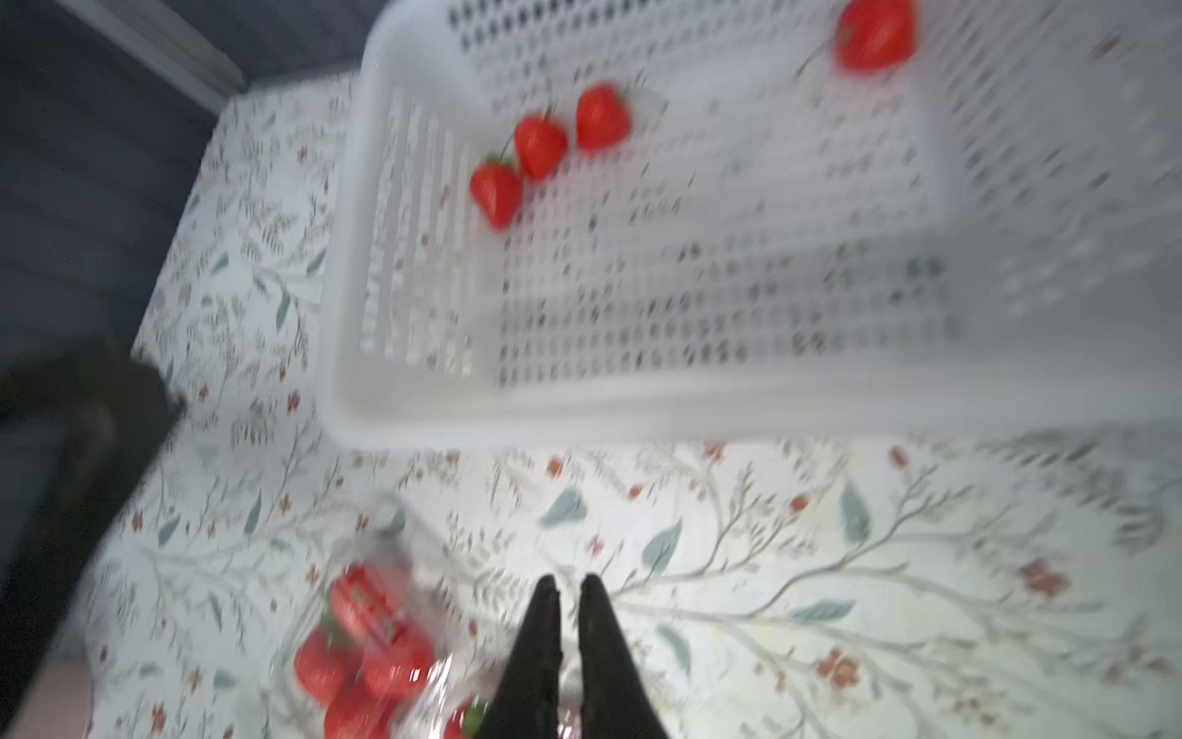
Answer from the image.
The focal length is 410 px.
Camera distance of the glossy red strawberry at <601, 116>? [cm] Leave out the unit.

26.7

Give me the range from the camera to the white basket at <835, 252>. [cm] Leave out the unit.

23.3

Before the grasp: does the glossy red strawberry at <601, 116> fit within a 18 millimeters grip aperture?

no

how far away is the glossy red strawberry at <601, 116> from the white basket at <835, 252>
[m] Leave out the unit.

0.161

